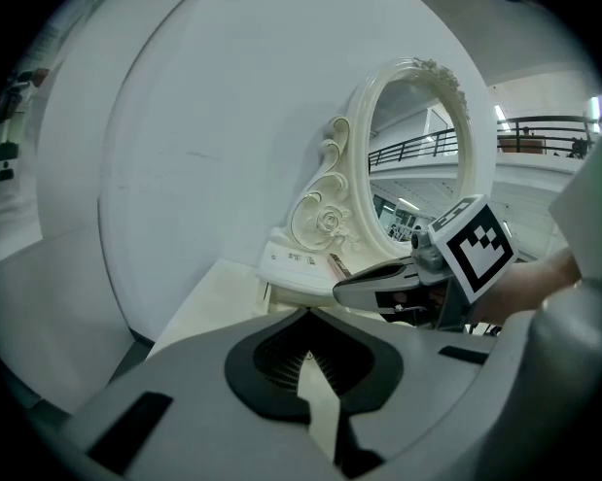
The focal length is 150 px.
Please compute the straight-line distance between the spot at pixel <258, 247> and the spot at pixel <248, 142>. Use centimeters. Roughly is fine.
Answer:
Taking depth into account, the spot at pixel <258, 247> and the spot at pixel <248, 142> are 26 cm apart.
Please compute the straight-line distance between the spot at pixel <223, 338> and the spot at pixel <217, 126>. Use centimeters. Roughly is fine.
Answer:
Taking depth into account, the spot at pixel <223, 338> and the spot at pixel <217, 126> are 42 cm apart.
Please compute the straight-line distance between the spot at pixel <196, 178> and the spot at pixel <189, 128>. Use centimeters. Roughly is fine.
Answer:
Taking depth into account, the spot at pixel <196, 178> and the spot at pixel <189, 128> are 13 cm apart.
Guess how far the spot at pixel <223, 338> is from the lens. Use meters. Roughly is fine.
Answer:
From the lens, the spot at pixel <223, 338> is about 0.06 m away.
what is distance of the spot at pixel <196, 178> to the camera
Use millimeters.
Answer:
The spot at pixel <196, 178> lies at roughly 305 mm from the camera.
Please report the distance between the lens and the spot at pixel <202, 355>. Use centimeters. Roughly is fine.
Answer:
The camera is separated from the spot at pixel <202, 355> by 5 cm.
